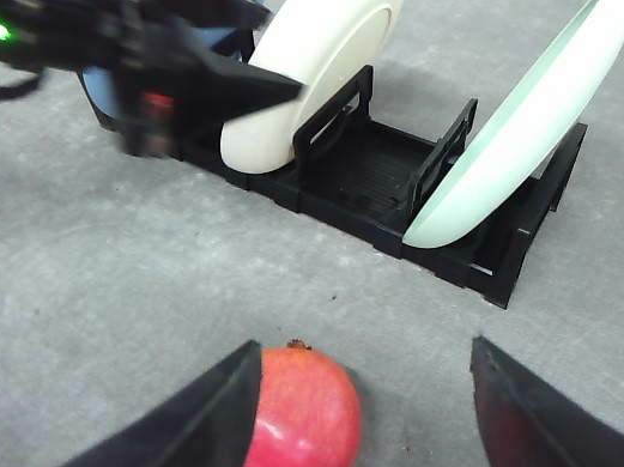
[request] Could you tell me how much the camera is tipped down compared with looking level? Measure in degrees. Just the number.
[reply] 50
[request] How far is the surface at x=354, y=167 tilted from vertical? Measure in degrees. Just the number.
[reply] 89
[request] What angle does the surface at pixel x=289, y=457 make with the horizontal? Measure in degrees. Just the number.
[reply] 42
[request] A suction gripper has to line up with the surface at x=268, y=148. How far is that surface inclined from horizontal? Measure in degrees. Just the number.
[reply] 74
